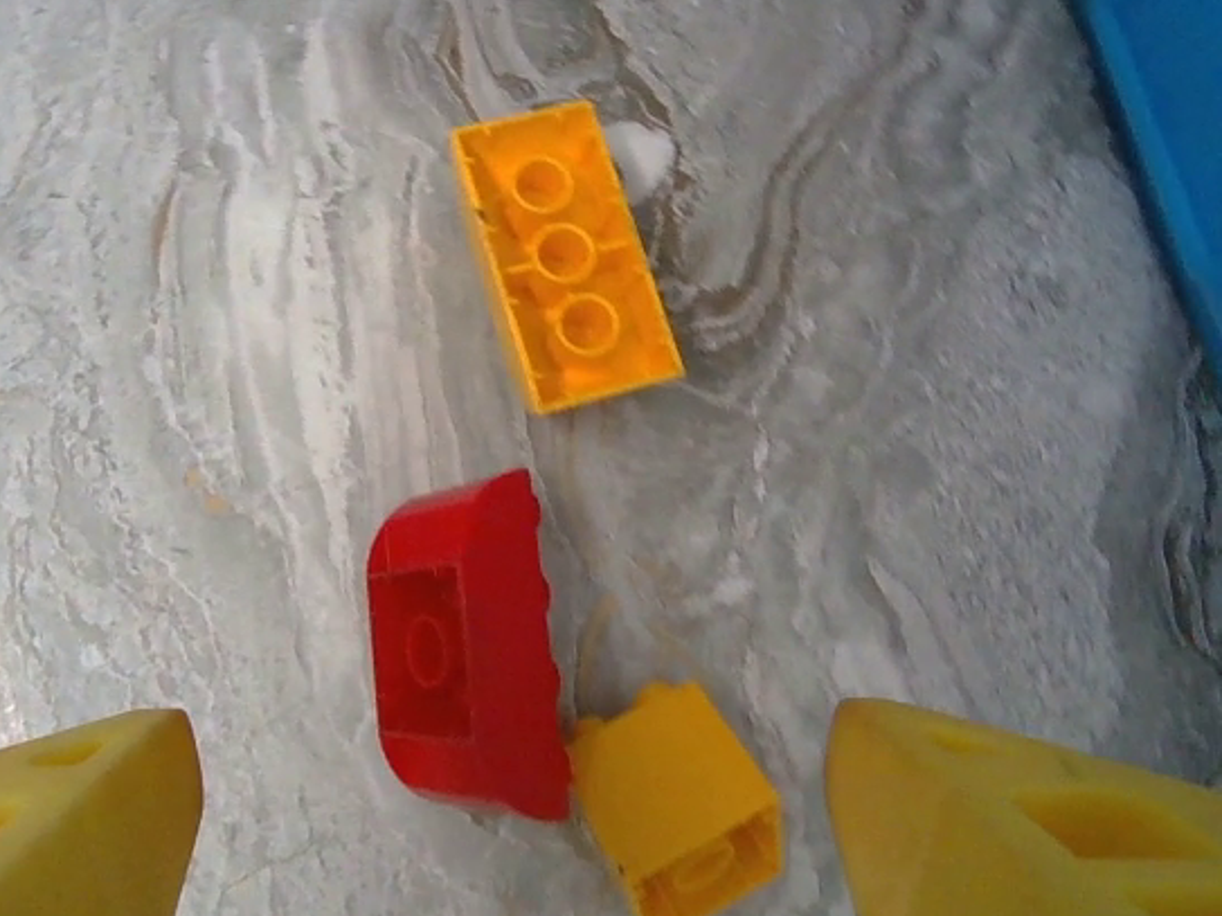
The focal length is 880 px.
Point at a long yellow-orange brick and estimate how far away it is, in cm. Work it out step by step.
Location: (565, 253)
Edges: (515, 116), (609, 398)
Apparent size = √((609 - 515)² + (398 - 116)²) = 297 px
Actual size ≈ 6.4 cm
Depth = focal length × actual size / apparent size = 880 × 6.4 / 297 = 19.0 cm
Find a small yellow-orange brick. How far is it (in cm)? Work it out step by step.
Location: (676, 809)
Edges: (625, 709), (729, 903)
Apparent size = √((729 - 625)² + (903 - 709)²) = 220 px
Actual size ≈ 4.2 cm
Depth = focal length × actual size / apparent size = 880 × 4.2 / 220 = 16.8 cm
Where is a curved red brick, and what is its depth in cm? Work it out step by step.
Location: (464, 651)
Edges: (444, 493), (481, 802)
Apparent size = √((481 - 444)² + (802 - 493)²) = 311 px
Actual size ≈ 5.5 cm
Depth = focal length × actual size / apparent size = 880 × 5.5 / 311 = 15.6 cm
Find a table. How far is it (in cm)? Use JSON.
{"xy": [75, 325], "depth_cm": 19.2}
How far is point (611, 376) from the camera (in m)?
0.179
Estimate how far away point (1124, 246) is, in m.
0.222
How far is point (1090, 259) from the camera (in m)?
0.220
